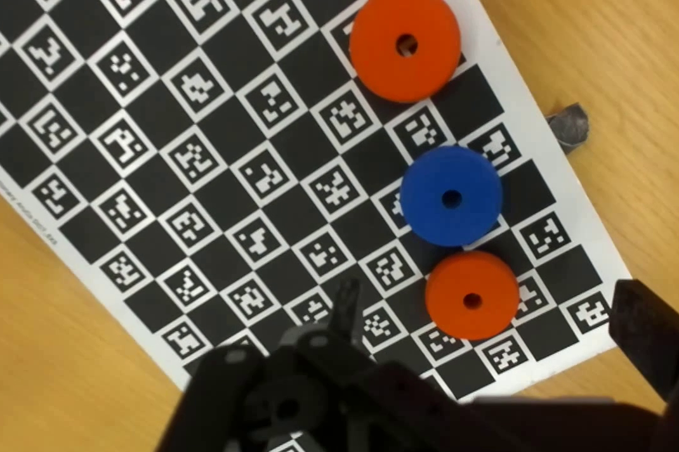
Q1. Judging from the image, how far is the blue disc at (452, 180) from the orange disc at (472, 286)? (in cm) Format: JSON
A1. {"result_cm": 4.2}

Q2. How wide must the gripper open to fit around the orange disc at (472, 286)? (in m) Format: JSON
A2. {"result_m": 0.037}

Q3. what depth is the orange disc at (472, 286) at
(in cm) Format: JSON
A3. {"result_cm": 18.0}

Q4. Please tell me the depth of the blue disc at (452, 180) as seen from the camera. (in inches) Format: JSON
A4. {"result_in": 6.6}

